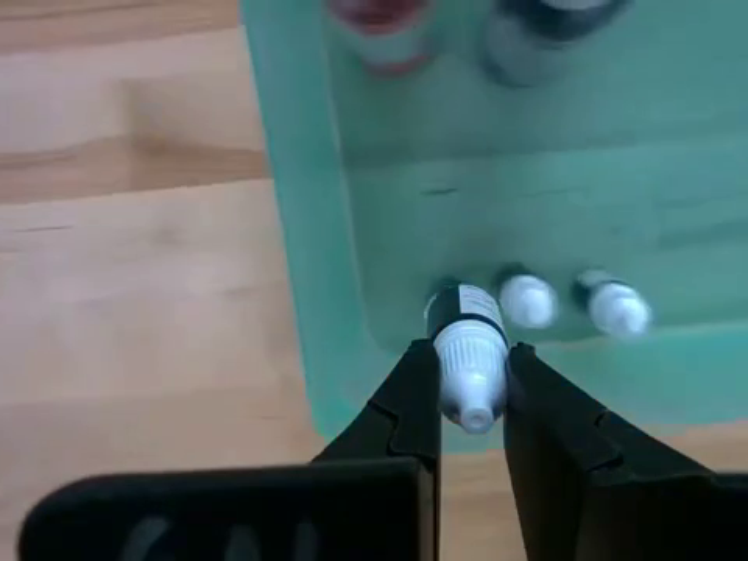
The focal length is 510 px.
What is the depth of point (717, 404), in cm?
22.3
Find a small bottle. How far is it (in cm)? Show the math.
Location: (465, 332)
Endpoints: (441, 363), (507, 351)
Apparent size = √((507 - 441)² + (363 - 351)²) = 67 px
Actual size ≈ 1.4 cm
Depth = focal length · actual size / apparent size = 510 · 1.4 / 67 = 10.7 cm
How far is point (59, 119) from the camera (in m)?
0.200
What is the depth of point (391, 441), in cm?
6.5
